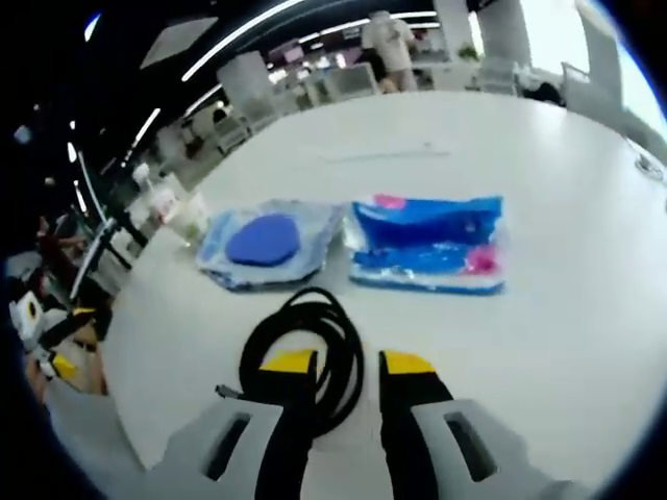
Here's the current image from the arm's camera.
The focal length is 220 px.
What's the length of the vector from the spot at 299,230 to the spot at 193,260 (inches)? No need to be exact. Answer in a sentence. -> The spot at 193,260 lies at a distance from the spot at 299,230 of about 8 in.
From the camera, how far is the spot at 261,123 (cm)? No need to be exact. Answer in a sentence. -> The spot at 261,123 lies at roughly 237 cm from the camera.
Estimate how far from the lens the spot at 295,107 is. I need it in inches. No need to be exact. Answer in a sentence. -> Along the camera's viewing axis, the spot at 295,107 is 113 in out.
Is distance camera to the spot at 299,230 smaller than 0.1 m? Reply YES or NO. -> NO
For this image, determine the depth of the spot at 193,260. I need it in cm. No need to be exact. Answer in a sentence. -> The range from the camera to the spot at 193,260 is 30 cm.
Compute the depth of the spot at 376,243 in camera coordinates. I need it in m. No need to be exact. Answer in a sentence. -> From the lens, the spot at 376,243 is about 0.19 m away.
